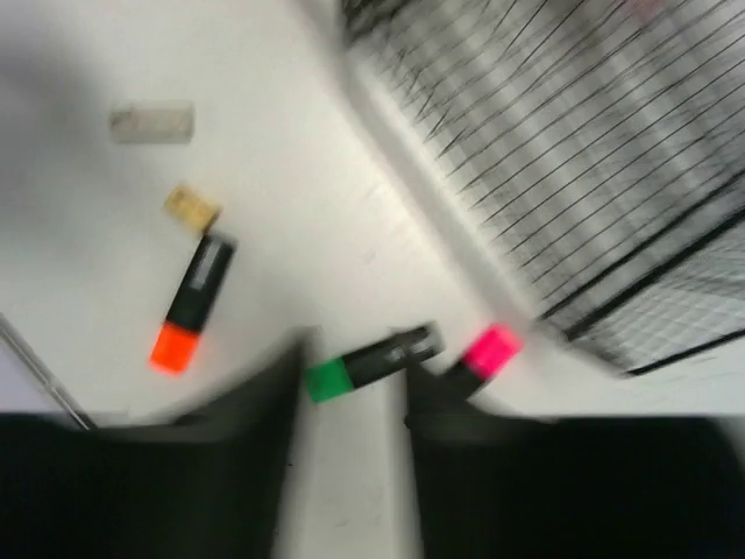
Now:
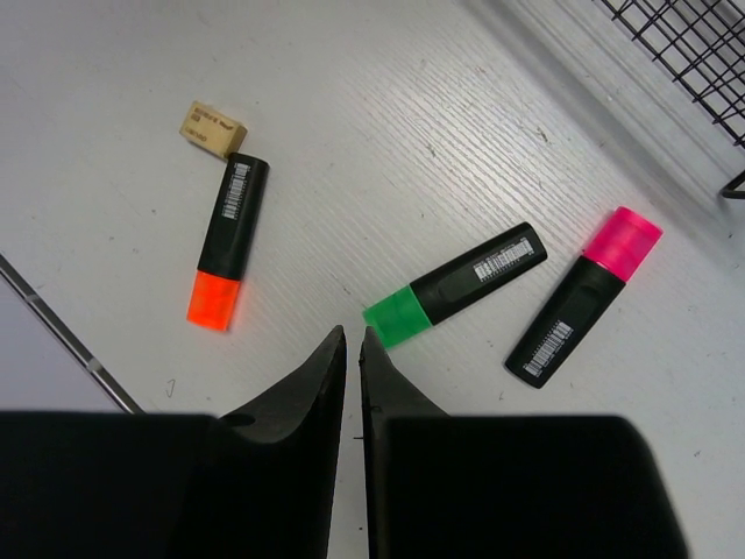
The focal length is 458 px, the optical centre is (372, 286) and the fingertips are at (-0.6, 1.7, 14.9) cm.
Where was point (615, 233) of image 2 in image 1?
[488, 343]
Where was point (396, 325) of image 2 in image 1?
[327, 385]
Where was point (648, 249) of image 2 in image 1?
[508, 358]
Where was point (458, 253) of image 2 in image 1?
[380, 335]
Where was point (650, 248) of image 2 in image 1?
[508, 358]
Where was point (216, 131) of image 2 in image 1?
[196, 211]
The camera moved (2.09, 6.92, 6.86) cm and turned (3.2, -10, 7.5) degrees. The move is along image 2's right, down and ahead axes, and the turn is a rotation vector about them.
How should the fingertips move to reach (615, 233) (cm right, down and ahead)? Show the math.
Same point in image 1: (488, 343)
Lens distortion: small
Corrected for the turn = (488, 343) rotated by (-3.2, 10, -7.5) degrees = (588, 351)
Disparity in y = 351 - 233 = 118 px
Pixels from centre = 351 - 286 = 65 px
Depth = (focal length × move down - pixels from centre × move ahead) / disparity = (458 × 6.92 - 65 × 6.86) / 118 = (3169.36 - 445.9) / 118 = 2723.46 / 118 = 23.1 cm
Right of the camera = (x - centre x) × depth / focal length = (615 - 372) × 23.1 / 458 = 12.3 cm
Down from the camera = (y - centre y) × depth / focal length = (233 - 286) × 23.1 / 458 = -2.7 cm
From the fingertips = (right, down, depth) - fingertips = (12.3, -2.7, 23.1) - (-0.6, 1.7, 14.9) = (12.9, -4.4, 8.2) cm
If I closed now, would that point be between the fingertips? no
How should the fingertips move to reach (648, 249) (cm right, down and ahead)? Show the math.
Same point in image 1: (508, 358)
Lens distortion: small
Corrected for the turn = (508, 358) rotated by (-3.2, 10, -7.5) degrees = (613, 365)
Disparity in y = 365 - 249 = 116 px
Pixels from centre = 365 - 286 = 79 px
Depth = (focal length × move down - pixels from centre × move ahead) / disparity = (458 × 6.92 - 79 × 6.86) / 116 = (3169.36 - 541.94) / 116 = 2627.42 / 116 = 22.7 cm
Right of the camera ≈ 13.9 cm
Down from the camera ≈ -1.8 cm
From the fingertips = (right, down, depth) - fingertips = (13.9, -1.8, 22.7) - (-0.6, 1.7, 14.9) = (14.5, -3.5, 7.8) cm
If I closed now, would that point be between the fingertips? no
